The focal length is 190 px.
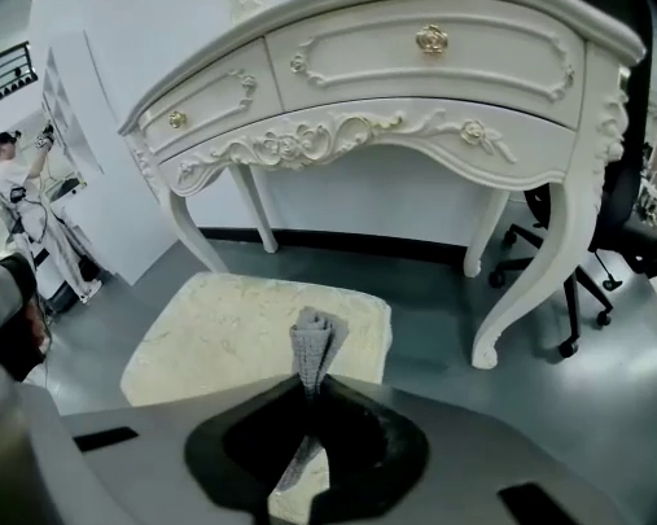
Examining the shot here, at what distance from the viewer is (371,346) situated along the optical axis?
182 mm

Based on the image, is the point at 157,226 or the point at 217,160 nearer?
the point at 217,160

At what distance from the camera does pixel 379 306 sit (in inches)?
8.68

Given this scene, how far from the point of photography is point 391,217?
763mm

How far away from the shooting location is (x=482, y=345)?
426 mm

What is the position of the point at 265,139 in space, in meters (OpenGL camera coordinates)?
(-0.098, 0.198, -0.278)

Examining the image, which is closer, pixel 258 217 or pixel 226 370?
pixel 226 370

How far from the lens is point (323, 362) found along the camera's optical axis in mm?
91

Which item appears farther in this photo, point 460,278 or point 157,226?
point 157,226

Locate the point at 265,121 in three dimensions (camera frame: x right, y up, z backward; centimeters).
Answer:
(-9.6, 22.2, -26.3)

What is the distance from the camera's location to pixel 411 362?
54.8 cm

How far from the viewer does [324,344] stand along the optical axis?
3.71 inches

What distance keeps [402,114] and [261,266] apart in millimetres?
914

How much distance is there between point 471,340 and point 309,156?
0.709 metres

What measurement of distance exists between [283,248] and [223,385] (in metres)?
0.917

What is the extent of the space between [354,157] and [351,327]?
0.639 m

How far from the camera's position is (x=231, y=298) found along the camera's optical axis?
9.71 inches

